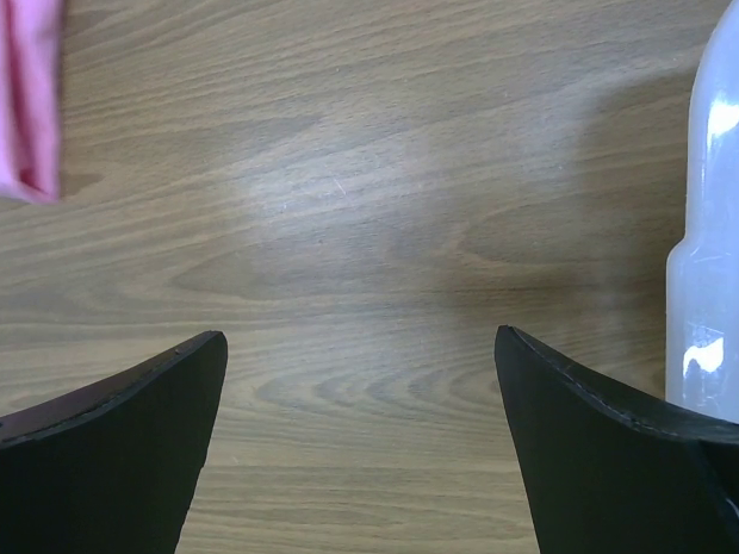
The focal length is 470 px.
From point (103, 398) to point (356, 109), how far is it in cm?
16.6

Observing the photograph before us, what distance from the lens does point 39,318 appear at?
11.53 inches

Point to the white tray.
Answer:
[719, 228]

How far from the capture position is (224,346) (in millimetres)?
150

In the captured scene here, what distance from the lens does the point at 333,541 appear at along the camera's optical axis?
10.20 inches

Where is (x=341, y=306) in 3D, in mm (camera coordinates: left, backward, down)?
(14, -234, 15)

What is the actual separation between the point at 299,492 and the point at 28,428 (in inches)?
8.23

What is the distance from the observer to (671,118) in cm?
18.1

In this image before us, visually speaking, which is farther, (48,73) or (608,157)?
(48,73)

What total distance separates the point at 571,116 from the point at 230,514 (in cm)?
27.7

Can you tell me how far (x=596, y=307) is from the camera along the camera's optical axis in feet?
0.658

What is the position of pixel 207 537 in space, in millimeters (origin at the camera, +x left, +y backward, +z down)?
(98, -285, 159)

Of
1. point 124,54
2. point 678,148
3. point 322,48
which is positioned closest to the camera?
point 678,148

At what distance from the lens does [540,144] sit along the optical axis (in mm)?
196

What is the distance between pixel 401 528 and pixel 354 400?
7.3 centimetres

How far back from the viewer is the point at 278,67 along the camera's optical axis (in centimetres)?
22.2

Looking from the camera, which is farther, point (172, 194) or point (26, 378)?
point (26, 378)

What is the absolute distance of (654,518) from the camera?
0.065 meters
